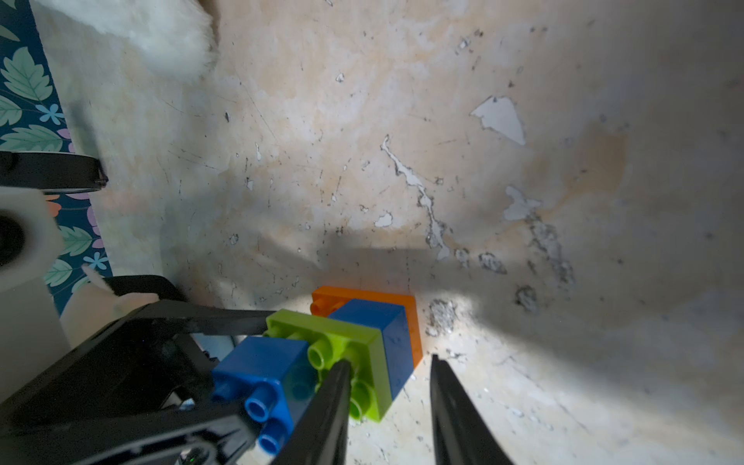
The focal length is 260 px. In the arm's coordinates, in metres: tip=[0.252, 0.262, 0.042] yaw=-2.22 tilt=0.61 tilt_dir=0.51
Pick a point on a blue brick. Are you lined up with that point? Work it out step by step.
Blue brick: at (267, 372)
Where the gripper would land, going straight down: (385, 374)
Gap right in the image ≈ -0.034 m
Gap up in the image ≈ 0.003 m
Image right, in the arm's axes = (cos(yaw), sin(yaw)) = (cos(-2.22), sin(-2.22)) = (-0.605, -0.797)
Image up, in the arm's axes = (-sin(yaw), cos(yaw)) = (0.797, -0.605)
Move = gap right · image right + gap up · image up = -0.034 · (-0.605, -0.797) + 0.003 · (0.797, -0.605) = (0.023, 0.025) m
Target = tip + move = (0.252, 0.262) + (0.023, 0.025) = (0.275, 0.287) m
Length of the move = √(0.023² + 0.025²) = 0.034 m
Lined up (within 0.02 m)? 0.034 ≥ 0.02, so no
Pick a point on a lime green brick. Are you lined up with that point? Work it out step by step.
Lime green brick: at (339, 340)
Where the gripper would land, going straight down: (385, 374)
Gap right in the image ≈ -0.016 m
Gap up in the image ≈ 0.010 m
Image right, in the arm's axes = (cos(yaw), sin(yaw)) = (cos(-2.22), sin(-2.22)) = (-0.605, -0.797)
Image up, in the arm's axes = (-sin(yaw), cos(yaw)) = (0.797, -0.605)
Move = gap right · image right + gap up · image up = -0.016 · (-0.605, -0.797) + 0.010 · (0.797, -0.605) = (0.018, 0.007) m
Target = tip + move = (0.252, 0.262) + (0.018, 0.007) = (0.270, 0.269) m
Length of the move = √(0.018² + 0.007²) = 0.019 m
Lined up (within 0.02 m)? 0.019 < 0.02, so yes
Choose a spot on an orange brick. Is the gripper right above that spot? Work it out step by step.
Orange brick: at (329, 297)
Where the gripper would land, going straight down: (385, 374)
Gap right in the image ≈ -0.049 m
Gap up in the image ≈ 0.005 m
Image right, in the arm's axes = (cos(yaw), sin(yaw)) = (cos(-2.22), sin(-2.22)) = (-0.605, -0.797)
Image up, in the arm's axes = (-sin(yaw), cos(yaw)) = (0.797, -0.605)
Move = gap right · image right + gap up · image up = -0.049 · (-0.605, -0.797) + 0.005 · (0.797, -0.605) = (0.034, 0.036) m
Target = tip + move = (0.252, 0.262) + (0.034, 0.036) = (0.286, 0.298) m
Length of the move = √(0.034² + 0.036²) = 0.050 m
Lined up (within 0.02 m)? 0.050 ≥ 0.02, so no
